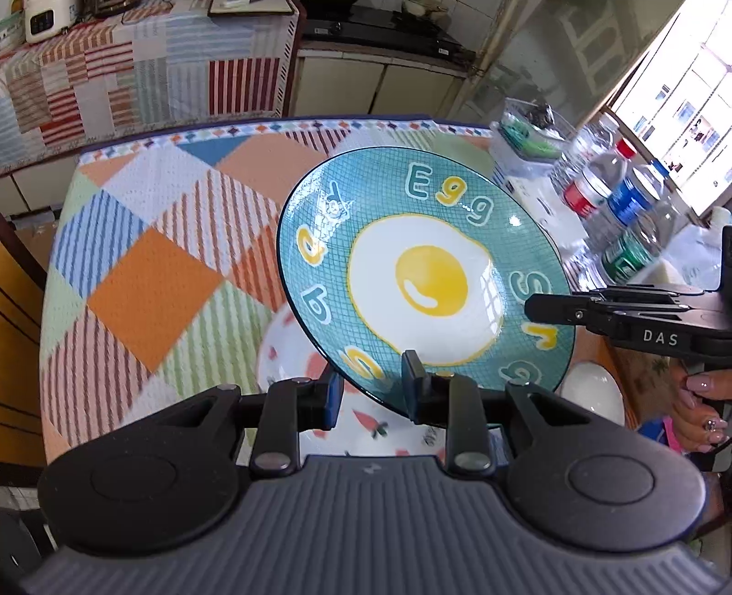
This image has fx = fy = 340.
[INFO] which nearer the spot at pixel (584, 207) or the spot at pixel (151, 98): The spot at pixel (584, 207)
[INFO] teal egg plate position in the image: (426, 279)
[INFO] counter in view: Yes
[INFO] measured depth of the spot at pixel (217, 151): 42.6 cm
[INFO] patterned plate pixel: (293, 357)
